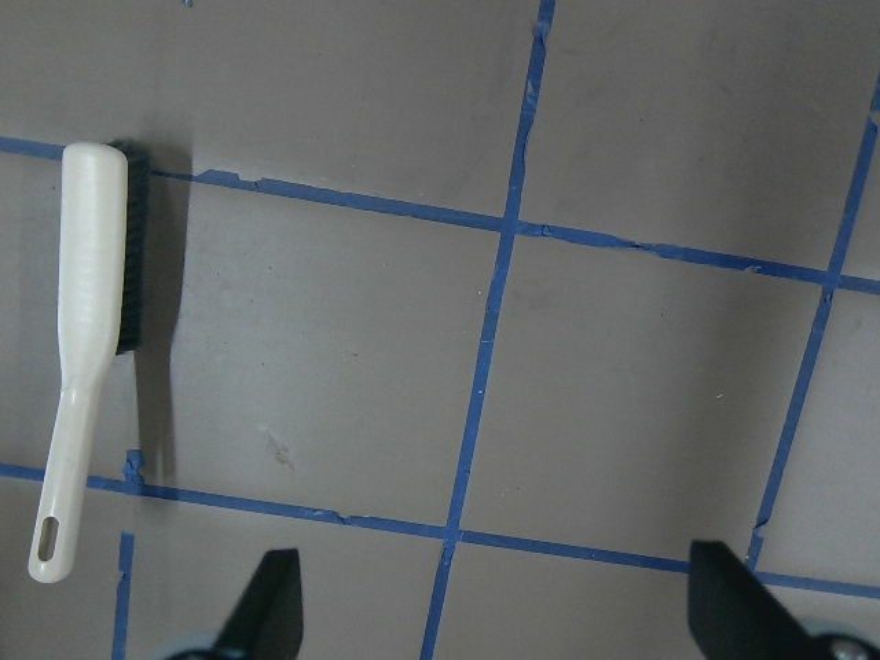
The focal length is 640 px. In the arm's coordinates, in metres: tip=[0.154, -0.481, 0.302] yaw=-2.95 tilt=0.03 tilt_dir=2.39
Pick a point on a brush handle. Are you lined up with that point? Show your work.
Brush handle: pixel (92, 168)
Where the gripper would land: (453, 353)
Offset right in the picture ≈ -0.220 m
Offset up in the picture ≈ 0.130 m
Picture right, in the arm's axes = (cos(yaw), sin(yaw)) = (cos(-2.95), sin(-2.95)) = (-0.982, -0.190)
Picture up, in the arm's axes = (-sin(yaw), cos(yaw)) = (0.190, -0.982)
Move = offset right · picture right + offset up · picture up = -0.220 · (-0.982, -0.190) + 0.130 · (0.190, -0.982) = (0.241, -0.086) m
Goal = tip + move = (0.154, -0.481) + (0.241, -0.086) = (0.395, -0.567) m
Length of the move = √(0.241² + (-0.086)²) = 0.256 m
Lined up (within 0.02 m)? 0.256 ≥ 0.02, so no
